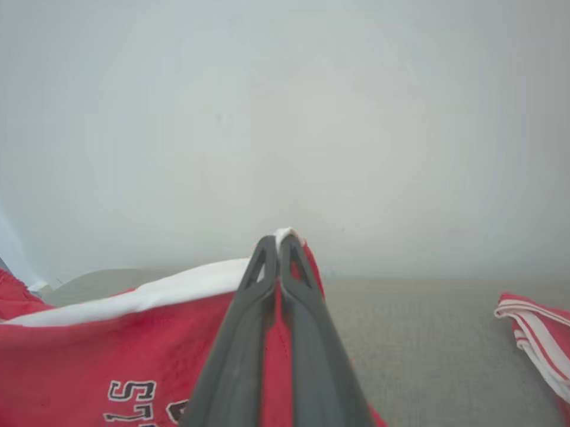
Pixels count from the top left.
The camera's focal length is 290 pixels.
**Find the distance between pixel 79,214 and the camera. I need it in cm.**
78.0 cm, roughly.

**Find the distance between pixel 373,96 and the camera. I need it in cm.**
Depth: 44.7 cm.

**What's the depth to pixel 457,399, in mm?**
That's 216 mm.

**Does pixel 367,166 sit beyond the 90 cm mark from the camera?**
no

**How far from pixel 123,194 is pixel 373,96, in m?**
About 0.585 m, straight-line.

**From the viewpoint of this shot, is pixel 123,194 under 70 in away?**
yes

